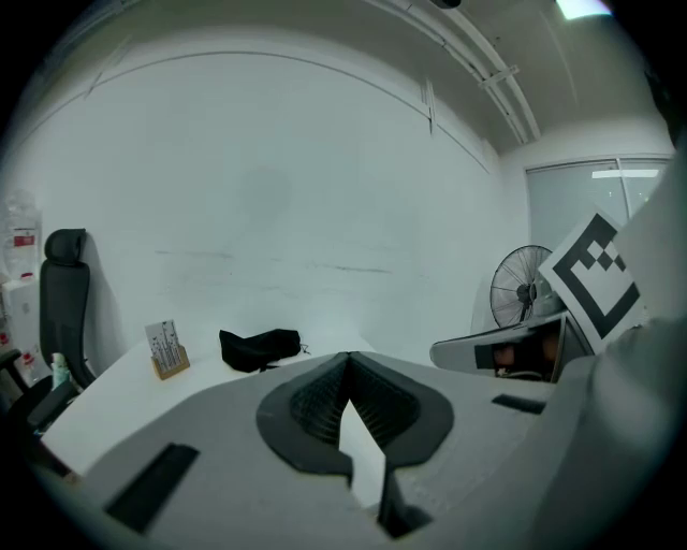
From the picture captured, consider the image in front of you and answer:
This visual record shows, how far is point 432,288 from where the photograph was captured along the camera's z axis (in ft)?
3.115

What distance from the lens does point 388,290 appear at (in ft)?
2.674

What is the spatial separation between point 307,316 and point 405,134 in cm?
112.7

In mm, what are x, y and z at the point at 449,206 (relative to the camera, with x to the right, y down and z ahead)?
(702, -451, 938)

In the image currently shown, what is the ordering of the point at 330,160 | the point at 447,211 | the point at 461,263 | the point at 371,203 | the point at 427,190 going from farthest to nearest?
1. the point at 461,263
2. the point at 447,211
3. the point at 427,190
4. the point at 371,203
5. the point at 330,160

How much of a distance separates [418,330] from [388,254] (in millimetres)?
546

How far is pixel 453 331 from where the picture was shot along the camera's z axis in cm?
112.4

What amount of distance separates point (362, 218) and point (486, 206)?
1375mm

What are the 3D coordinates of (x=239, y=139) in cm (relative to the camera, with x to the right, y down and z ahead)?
(-42.1, -54.1, 47.0)

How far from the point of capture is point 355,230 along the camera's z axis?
70.8cm

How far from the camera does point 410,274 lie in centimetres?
86.3

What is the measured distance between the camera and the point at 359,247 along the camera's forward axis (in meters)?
0.724

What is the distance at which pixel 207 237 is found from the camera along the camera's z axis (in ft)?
1.607

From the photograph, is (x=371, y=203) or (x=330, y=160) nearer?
(x=330, y=160)

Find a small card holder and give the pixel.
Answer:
(164,349)

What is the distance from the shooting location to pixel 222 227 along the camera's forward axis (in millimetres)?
508

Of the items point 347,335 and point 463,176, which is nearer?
point 347,335

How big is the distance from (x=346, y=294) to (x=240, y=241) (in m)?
0.489
